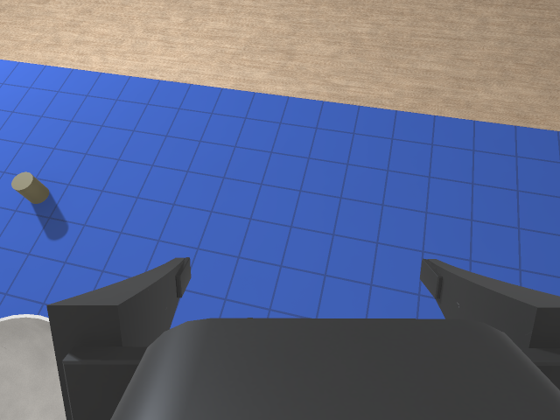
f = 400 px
- Of the two, the spot at (115, 133) and the bowl at pixel (29, 370), which is closest to the camera? Reply in plain English.
- The bowl at pixel (29, 370), by the look of it.
- Straight-line distance, the bowl at pixel (29, 370) to the cylinder at pixel (30, 187)? Reply in plain English.
- They're about 20.5 centimeters apart.
- which one closer to camera, the spot at (88, 25) or the cylinder at pixel (30, 187)? Reply in plain English.
- The nearer one is the cylinder at pixel (30, 187).
- Identify the one closer to the camera: the spot at (507, 74) or the spot at (77, 160). Reply in plain English.
- The spot at (77, 160) is closer.
- depth from camera for the spot at (124, 128)
Reply in plain English.
- About 53.9 centimeters from the camera.
- How far from the camera would you say the spot at (223, 93) is? Reply in plain English.
- Roughly 55.6 centimeters from the viewpoint.
